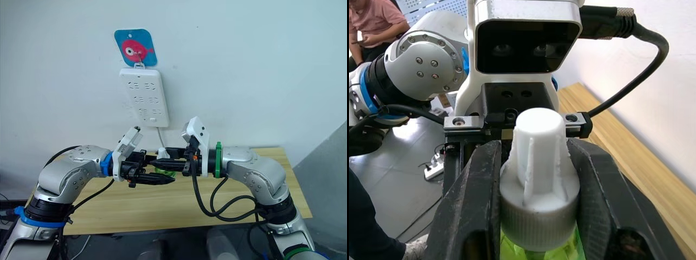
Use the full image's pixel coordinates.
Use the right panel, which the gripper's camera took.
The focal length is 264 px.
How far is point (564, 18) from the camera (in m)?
0.100
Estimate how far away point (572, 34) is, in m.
0.108
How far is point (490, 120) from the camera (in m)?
0.129
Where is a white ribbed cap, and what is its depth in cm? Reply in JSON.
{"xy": [537, 161], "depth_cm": 7.3}
